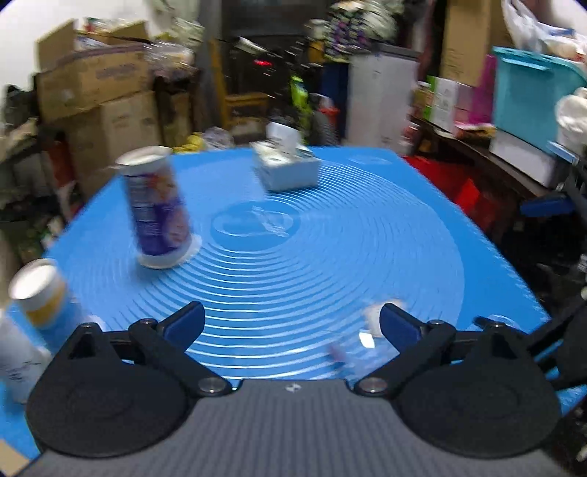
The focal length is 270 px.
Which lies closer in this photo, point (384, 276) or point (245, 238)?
point (384, 276)

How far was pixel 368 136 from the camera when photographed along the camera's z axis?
160.3 cm

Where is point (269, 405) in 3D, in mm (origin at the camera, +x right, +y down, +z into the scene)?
(-5, 37, 53)

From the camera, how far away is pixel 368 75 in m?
1.420

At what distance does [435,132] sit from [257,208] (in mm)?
924

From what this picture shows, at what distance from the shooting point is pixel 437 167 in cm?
100.0

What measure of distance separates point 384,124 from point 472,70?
2.315ft

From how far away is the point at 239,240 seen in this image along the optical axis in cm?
33.7

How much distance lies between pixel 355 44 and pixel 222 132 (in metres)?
1.239

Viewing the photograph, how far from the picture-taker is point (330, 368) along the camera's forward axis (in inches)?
7.83

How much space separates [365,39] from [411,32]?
1.271ft

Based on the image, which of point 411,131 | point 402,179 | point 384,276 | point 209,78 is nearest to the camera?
point 384,276

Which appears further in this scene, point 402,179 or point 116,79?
point 116,79

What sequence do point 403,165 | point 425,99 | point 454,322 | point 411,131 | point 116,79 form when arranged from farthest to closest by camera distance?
point 411,131, point 425,99, point 116,79, point 403,165, point 454,322

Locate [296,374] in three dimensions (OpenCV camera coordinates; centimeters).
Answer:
(0.2, 10.5, 19.5)

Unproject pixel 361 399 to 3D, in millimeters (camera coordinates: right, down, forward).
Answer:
(16, 37, 54)

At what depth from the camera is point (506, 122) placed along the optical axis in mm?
588

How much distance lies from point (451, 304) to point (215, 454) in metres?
0.277

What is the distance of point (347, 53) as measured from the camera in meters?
1.680

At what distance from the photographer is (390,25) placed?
142.7 cm

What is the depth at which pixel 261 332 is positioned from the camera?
22.8 cm

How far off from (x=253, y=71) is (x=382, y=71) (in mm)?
1975

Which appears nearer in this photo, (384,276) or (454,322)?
(454,322)
